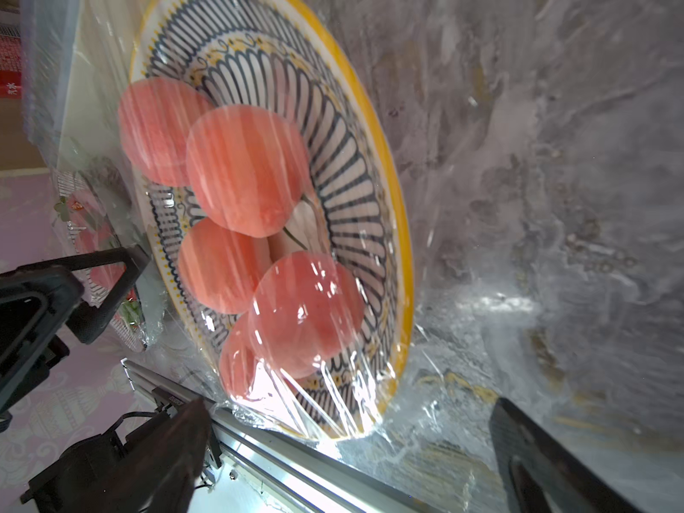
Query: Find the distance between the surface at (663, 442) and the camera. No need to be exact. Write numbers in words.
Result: Nine centimetres
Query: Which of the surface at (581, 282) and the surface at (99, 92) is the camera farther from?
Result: The surface at (99, 92)
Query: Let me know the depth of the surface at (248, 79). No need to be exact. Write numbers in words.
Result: Fourteen centimetres
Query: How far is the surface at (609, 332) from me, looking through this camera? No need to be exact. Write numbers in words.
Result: Nine centimetres
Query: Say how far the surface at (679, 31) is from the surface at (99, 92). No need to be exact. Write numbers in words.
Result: Twenty-five centimetres
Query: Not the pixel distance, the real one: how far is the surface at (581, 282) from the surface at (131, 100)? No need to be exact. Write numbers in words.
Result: Nineteen centimetres
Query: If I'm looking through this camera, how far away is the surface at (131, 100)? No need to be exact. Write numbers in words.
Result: Thirteen centimetres
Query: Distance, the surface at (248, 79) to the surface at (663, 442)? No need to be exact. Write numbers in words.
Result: Twenty centimetres
